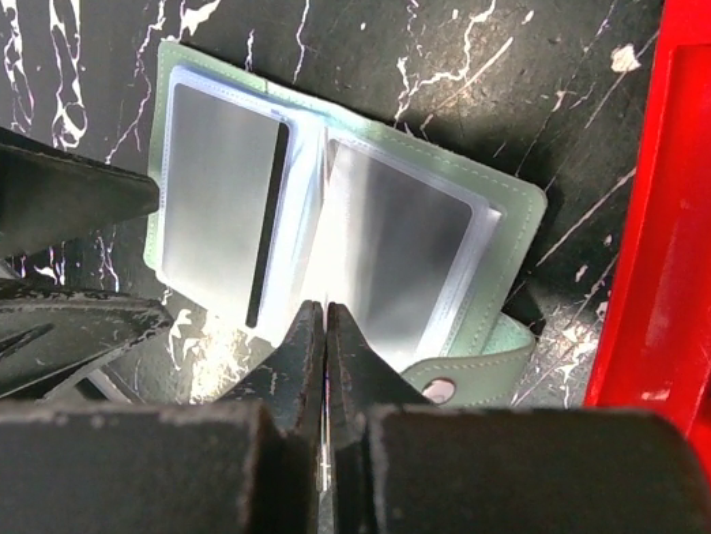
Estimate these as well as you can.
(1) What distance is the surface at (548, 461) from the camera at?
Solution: 3.3 centimeters, roughly.
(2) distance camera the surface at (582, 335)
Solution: About 15.8 centimeters from the camera.
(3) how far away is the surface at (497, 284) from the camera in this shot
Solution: Depth: 16.2 centimeters.
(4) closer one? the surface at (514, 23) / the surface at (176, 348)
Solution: The surface at (514, 23) is the nearer one.
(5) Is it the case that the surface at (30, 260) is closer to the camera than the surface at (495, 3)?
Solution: no
